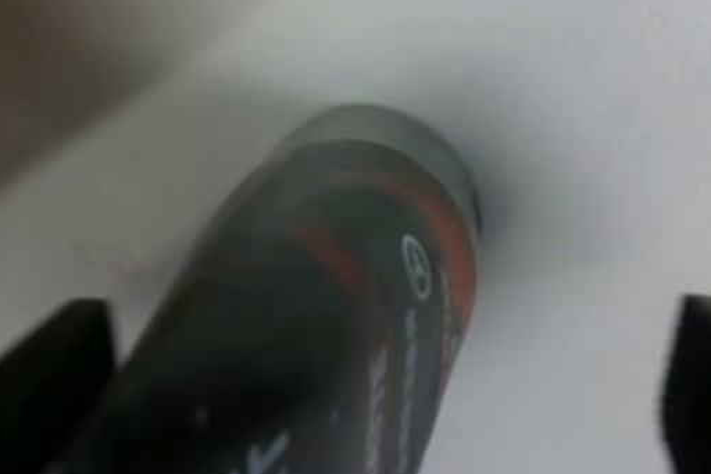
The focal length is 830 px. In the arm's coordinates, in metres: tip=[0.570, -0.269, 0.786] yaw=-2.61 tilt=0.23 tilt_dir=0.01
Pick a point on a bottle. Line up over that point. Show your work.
Bottle: pixel (331, 277)
Where the gripper would land: (404, 371)
Gap right in the image ≈ -0.004 m
Gap up in the image ≈ 0.024 m
Image right, in the arm's axes = (cos(yaw), sin(yaw)) = (cos(-2.61), sin(-2.61)) = (-0.862, -0.507)
Image up, in the arm's axes = (-sin(yaw), cos(yaw)) = (0.507, -0.862)
Move = gap right × image right + gap up × image up = -0.004 × (-0.862, -0.507) + 0.024 × (0.507, -0.862) = (0.016, -0.019) m
Target = tip + move = (0.570, -0.269) + (0.016, -0.019) = (0.586, -0.288) m
Distance to move = √(0.016² + (-0.019)²) = 0.025 m
Lined up before the move (within 0.02 m)? 0.025 ≥ 0.02, so no
